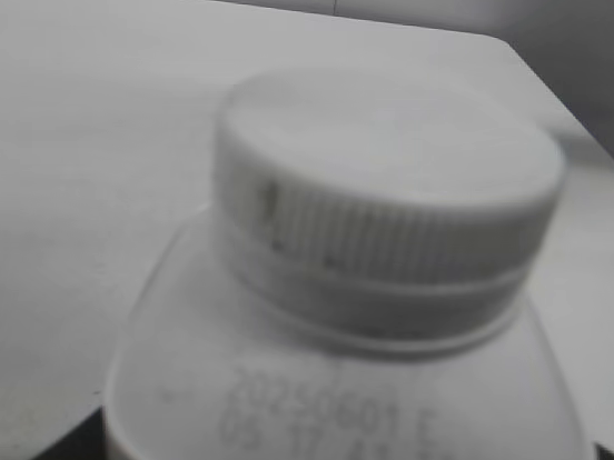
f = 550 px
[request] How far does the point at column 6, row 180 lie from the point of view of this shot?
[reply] The depth is 10.7 in.
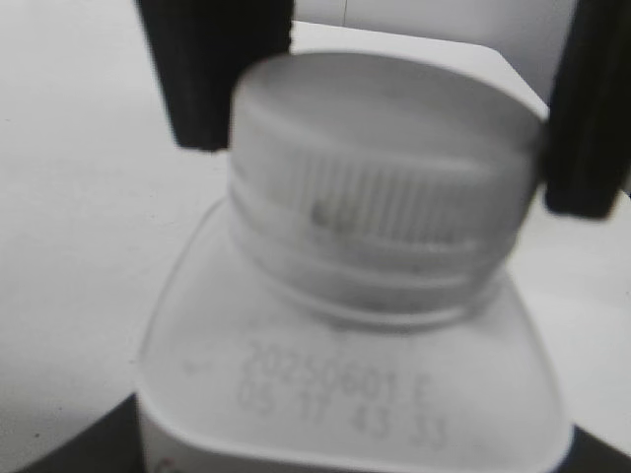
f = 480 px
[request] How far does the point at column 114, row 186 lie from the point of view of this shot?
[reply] The depth is 10.5 in.
